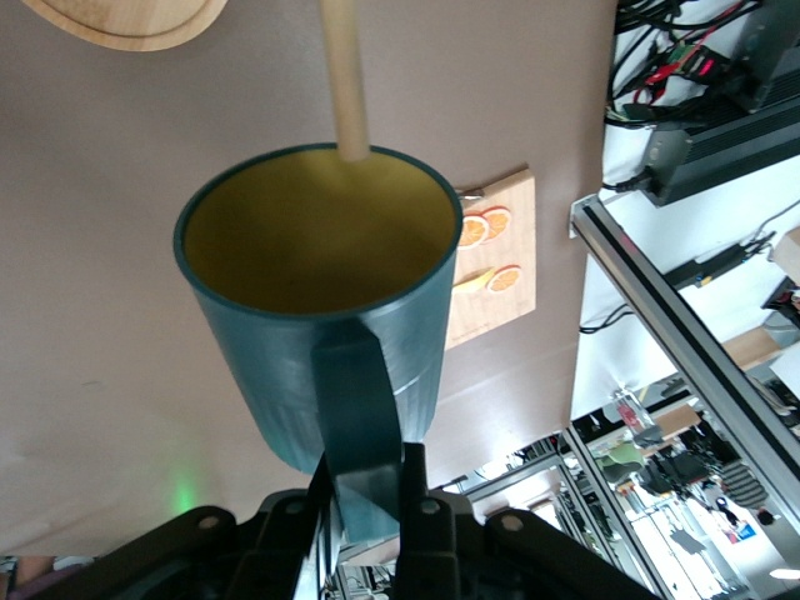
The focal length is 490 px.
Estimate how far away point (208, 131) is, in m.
0.39
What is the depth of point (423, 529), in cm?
10.8
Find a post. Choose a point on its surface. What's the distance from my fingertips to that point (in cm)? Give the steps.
Where the fingertips would meet: pixel (373, 488), depth ≈ 16.4 cm
Post: pixel (344, 75), depth ≈ 38.0 cm
Ahead = object depth − fingertip depth = 38.0 − 16.4 = 21.6 cm
Right of the fingertips ≈ -3.7 cm
Down from the fingertips ≈ -24.3 cm
Straight-line distance = √(ahead² + right² + down²) = √(21.6² + (-3.7)² + (-24.3)²) = 32.7 cm
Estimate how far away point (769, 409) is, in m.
0.47
